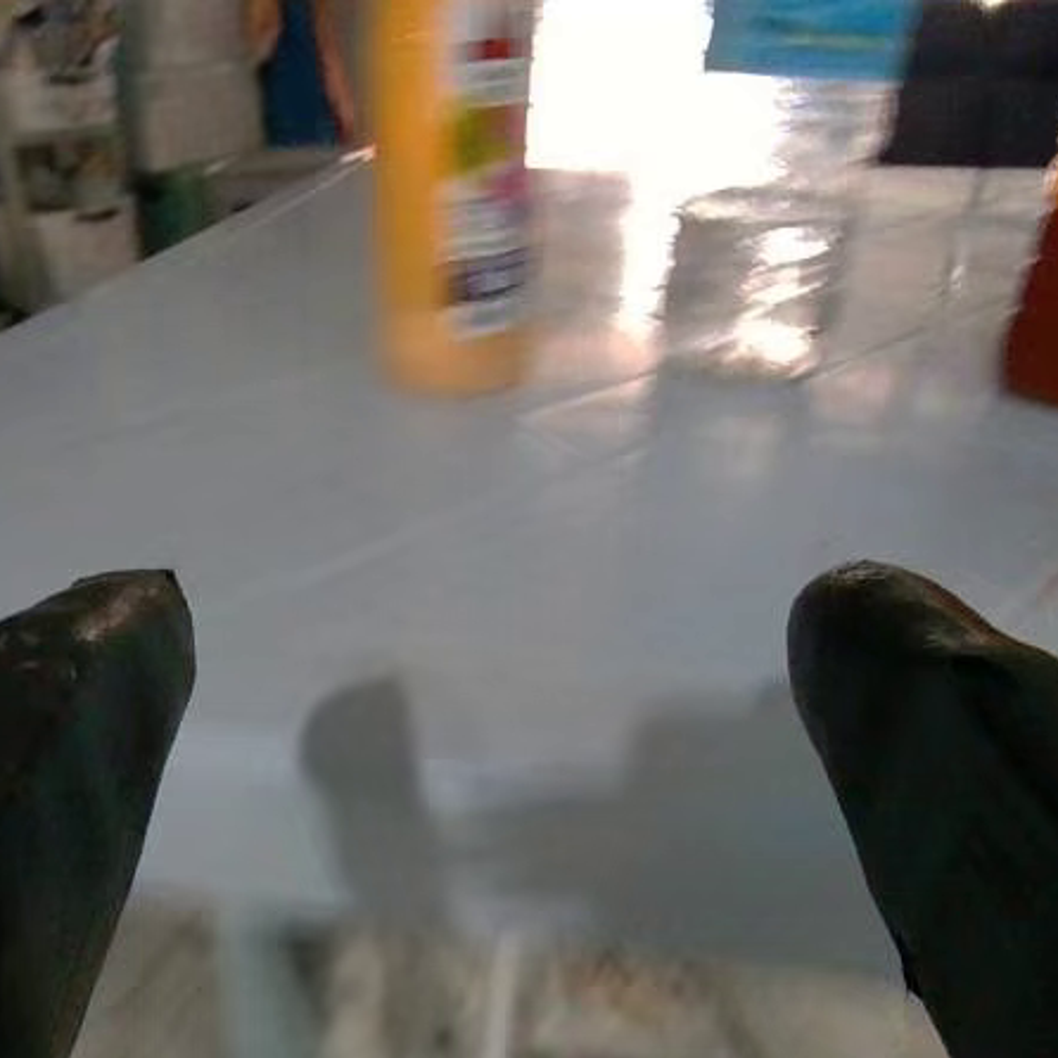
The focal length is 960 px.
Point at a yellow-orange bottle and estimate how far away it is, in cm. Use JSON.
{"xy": [447, 58], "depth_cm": 25.5}
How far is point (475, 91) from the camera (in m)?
0.262
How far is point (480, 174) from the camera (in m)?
0.275
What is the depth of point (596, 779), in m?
0.166
